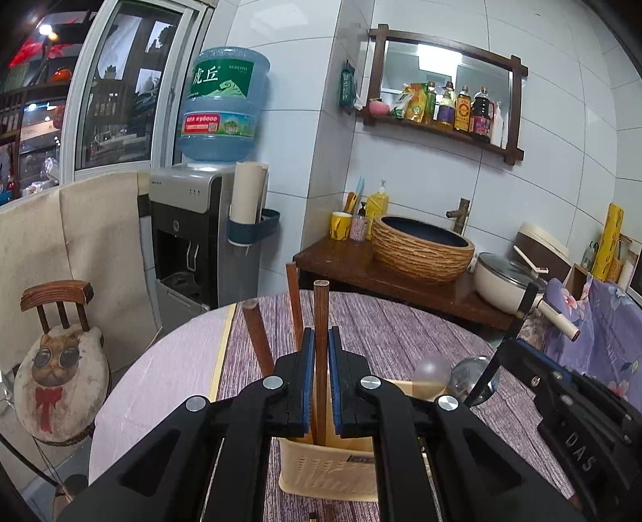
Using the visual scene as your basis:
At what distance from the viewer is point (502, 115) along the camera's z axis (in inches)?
29.01

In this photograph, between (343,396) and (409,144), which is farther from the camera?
(409,144)

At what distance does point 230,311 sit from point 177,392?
214mm

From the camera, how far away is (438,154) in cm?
93.0

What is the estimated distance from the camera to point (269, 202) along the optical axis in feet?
2.798

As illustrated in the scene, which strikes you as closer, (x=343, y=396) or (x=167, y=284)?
(x=343, y=396)

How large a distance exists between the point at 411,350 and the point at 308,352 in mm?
411

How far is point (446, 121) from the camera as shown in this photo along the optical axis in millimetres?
798

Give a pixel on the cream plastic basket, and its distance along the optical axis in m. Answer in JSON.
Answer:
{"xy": [321, 474], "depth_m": 0.141}

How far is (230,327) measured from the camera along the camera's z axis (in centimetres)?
42.3

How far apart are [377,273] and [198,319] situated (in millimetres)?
541

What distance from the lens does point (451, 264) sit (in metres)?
0.679

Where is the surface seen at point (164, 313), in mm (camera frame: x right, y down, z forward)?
(-620, 202, 832)

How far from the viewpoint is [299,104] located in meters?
0.702

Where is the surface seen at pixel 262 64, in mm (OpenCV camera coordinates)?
(-182, -614, 582)

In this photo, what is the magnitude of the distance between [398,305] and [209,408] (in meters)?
0.583

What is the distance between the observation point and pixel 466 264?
0.710 metres

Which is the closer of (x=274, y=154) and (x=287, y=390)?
(x=287, y=390)

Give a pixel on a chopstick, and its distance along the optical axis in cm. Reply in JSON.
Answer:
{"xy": [321, 319], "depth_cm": 11.6}
